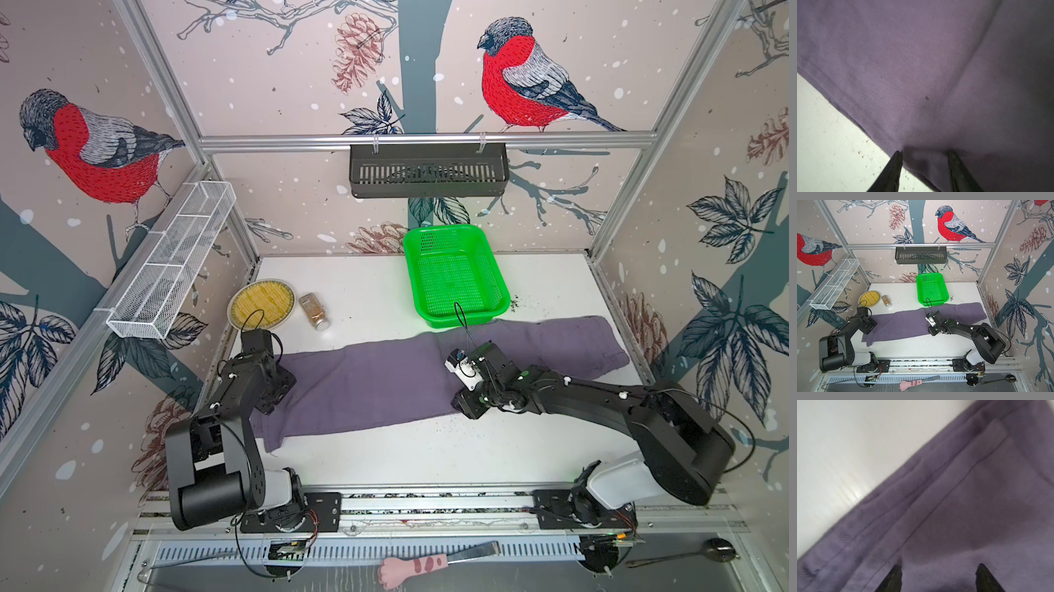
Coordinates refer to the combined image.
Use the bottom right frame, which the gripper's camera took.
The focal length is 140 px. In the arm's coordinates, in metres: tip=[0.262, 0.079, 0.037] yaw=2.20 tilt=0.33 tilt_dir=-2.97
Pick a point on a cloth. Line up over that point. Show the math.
Cloth: pixel (998, 498)
Spot straight below the gripper: (935, 557)
Error right in the picture: about 0.048 m
Error up in the picture: about 0.042 m
Picture right, in the arm's axes = (cos(yaw), sin(yaw)) = (cos(2.20), sin(2.20)) = (-0.589, 0.808)
Picture up, in the arm's axes = (-sin(yaw), cos(yaw)) = (-0.808, -0.589)
Move = error right * picture right + error up * picture up = 0.048 * (-0.589, 0.808) + 0.042 * (-0.808, -0.589) = (-0.062, 0.014) m
New position = tip + move = (0.262, 0.079) + (-0.062, 0.014) = (0.200, 0.093) m
Length of the move = sqrt((-0.062)^2 + 0.014^2) = 0.064 m
Lined up before moving (within 0.02 m)? 0.064 >= 0.02, so no
